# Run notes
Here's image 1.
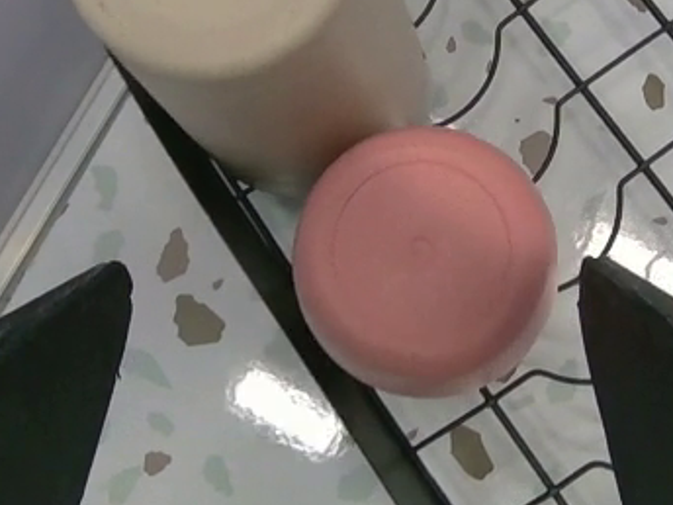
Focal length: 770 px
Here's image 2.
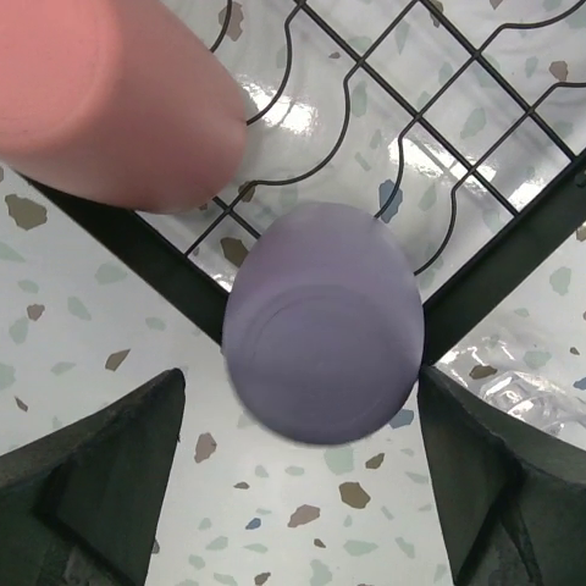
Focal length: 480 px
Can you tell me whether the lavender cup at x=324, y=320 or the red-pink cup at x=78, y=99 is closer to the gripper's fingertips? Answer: The lavender cup.
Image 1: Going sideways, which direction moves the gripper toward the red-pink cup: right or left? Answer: Right.
